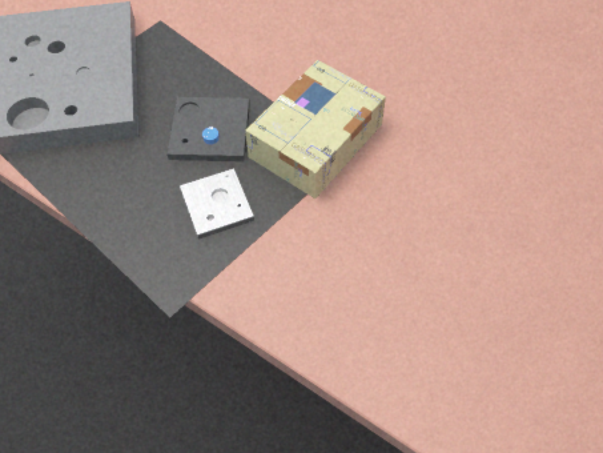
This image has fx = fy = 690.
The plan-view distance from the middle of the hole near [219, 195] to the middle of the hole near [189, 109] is 13.9 centimeters.
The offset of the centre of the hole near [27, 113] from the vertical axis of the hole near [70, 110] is 5.4 centimeters.
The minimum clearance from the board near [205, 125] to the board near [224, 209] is 1.8 centimeters.
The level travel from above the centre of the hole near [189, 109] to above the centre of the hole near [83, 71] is 14.8 centimeters.
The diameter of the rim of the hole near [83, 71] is 1.8 centimeters.
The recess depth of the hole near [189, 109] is 0.4 centimeters.
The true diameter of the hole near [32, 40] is 2.2 centimeters.
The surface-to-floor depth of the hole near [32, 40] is 1.0 centimeters.
